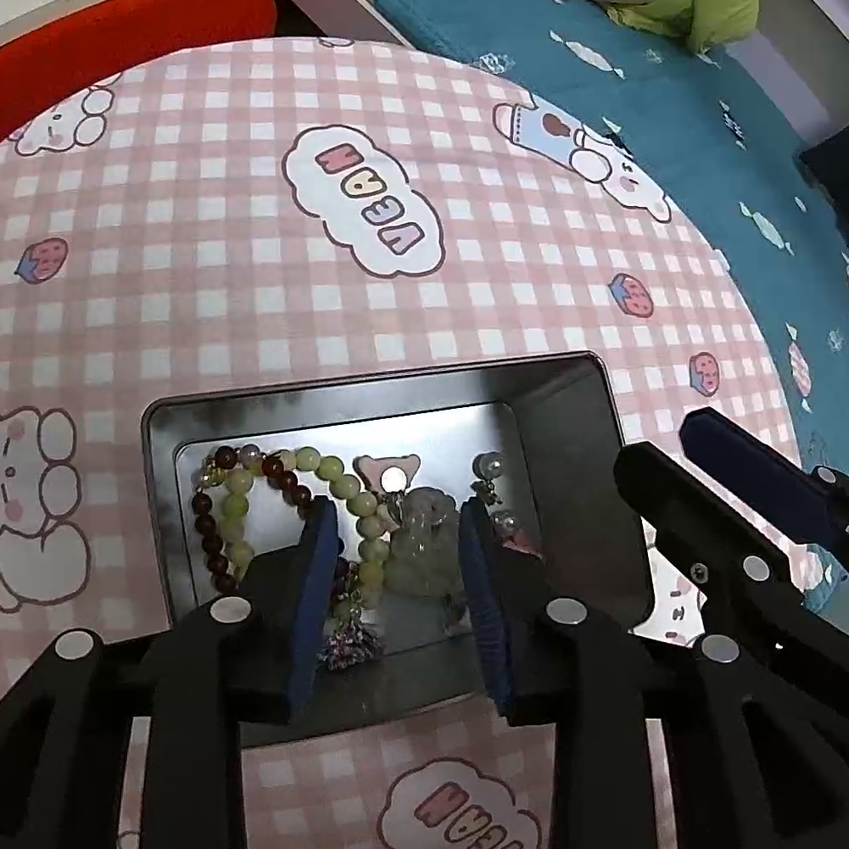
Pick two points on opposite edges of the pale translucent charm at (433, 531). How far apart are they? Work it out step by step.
Real size ≈ 4.3 cm
Edges: (422, 599), (441, 490)
Size in pixels = √((441 - 422)² + (599 - 490)²) = 111 px
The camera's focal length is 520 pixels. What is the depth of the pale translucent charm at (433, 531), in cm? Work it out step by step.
Depth = focal length · real size / size in pixels = 520 · 4.3 / 111 = 20.1 cm
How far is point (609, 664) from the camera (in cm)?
6.3
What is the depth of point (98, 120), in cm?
21.1
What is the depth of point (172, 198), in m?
0.211
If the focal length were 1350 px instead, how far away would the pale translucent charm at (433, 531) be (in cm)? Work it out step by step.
Depth = focal length · real size / size in pixels = 1350 · 4.3 / 111 = 52.3 cm
